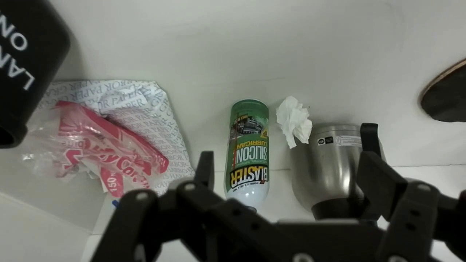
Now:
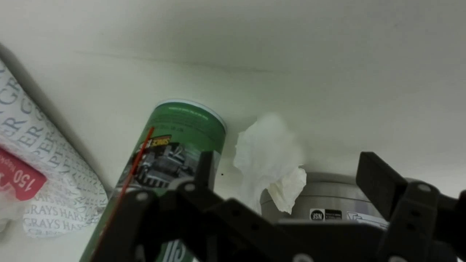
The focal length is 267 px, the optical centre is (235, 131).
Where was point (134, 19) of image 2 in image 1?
[229, 68]
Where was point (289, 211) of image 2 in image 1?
[307, 142]
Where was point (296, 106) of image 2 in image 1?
[300, 90]
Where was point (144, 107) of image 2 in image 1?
[227, 106]
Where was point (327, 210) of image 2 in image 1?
[325, 137]
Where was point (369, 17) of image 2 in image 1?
[319, 52]
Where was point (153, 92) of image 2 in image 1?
[233, 97]
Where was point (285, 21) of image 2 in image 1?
[290, 58]
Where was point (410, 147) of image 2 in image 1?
[358, 99]
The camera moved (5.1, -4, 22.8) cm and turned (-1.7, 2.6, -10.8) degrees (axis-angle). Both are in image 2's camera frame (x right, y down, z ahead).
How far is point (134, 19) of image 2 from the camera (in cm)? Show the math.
Match in image 1: (229, 68)
Lens distortion: small
Corrected for the turn = (229, 68) rotated by (1.7, -2.6, 10.8) degrees = (230, 58)
Disparity in x = 230 - 134 = 96 px
Pixels from centre = 230 - 235 = -5 px
Depth = (focal length · move right - pixels from centre · move ahead) / disparity = (267 · 5.1 - (-5) · 22.8) / 96 = (1361.7 - (-114)) / 96 = 1475.7 / 96 = 15.4 cm
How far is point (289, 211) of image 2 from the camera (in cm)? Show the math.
Match in image 1: (307, 142)
Lens distortion: small
Corrected for the turn = (307, 142) rotated by (1.7, -2.6, 10.8) degrees = (292, 146)
Disparity in y = 146 - 211 = -65 px
Pixels from centre = 146 - 131 = 15 px
Depth = (focal length · move down - pixels from centre · move ahead) / disparity = (267 · (-4) - 15 · 22.8) / (-65) = (-1068 - 342) / (-65) = -1410 / (-65) = 21.7 cm
